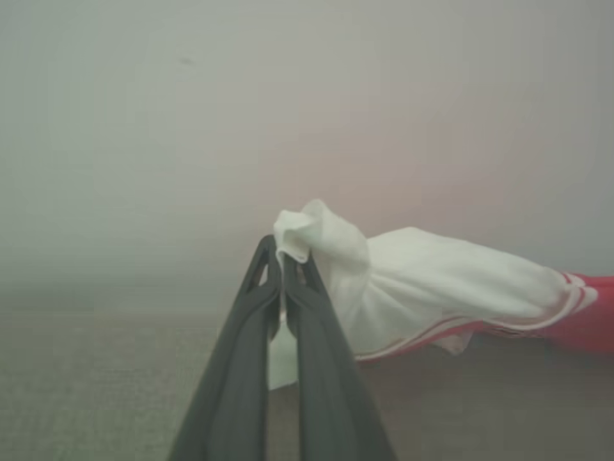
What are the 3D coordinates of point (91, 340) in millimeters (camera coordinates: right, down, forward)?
(-160, 82, 228)

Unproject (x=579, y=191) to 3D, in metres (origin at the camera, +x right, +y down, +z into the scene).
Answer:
(0.338, -0.048, 0.389)

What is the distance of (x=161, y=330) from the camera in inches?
9.68

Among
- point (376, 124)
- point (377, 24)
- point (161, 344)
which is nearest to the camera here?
point (161, 344)

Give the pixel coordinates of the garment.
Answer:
(452, 289)

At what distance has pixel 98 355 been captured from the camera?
0.715ft

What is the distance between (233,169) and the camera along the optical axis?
338mm

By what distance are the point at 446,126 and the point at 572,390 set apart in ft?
0.836

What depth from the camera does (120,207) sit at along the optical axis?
351 mm

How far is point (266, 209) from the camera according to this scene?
365 millimetres

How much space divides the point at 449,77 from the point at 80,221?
1.390ft

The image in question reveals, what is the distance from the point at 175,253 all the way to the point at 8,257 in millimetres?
189

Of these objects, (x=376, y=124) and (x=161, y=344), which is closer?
(x=161, y=344)

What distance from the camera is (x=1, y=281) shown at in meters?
0.348

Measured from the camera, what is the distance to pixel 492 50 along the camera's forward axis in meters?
0.295

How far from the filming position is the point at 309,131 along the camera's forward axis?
0.322 meters

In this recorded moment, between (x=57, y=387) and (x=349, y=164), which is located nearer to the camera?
(x=57, y=387)

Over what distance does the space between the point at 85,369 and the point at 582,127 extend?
0.521 metres
